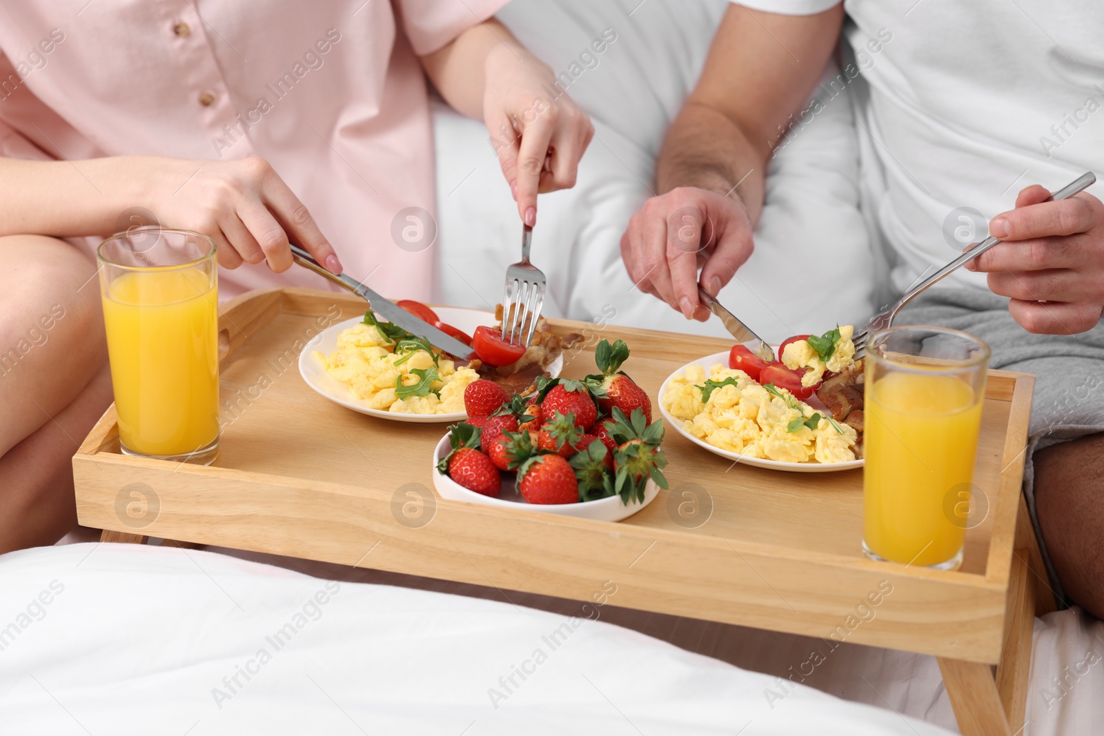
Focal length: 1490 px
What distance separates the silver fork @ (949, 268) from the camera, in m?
Roughly 0.919m
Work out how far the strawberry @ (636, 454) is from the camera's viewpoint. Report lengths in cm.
Roughly 83.5cm
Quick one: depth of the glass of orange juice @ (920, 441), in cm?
Roughly 78.2cm
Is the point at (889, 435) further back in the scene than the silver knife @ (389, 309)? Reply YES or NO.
NO
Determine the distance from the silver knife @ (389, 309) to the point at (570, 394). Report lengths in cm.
Roughly 18.0cm
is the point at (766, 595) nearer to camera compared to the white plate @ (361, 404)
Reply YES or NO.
YES
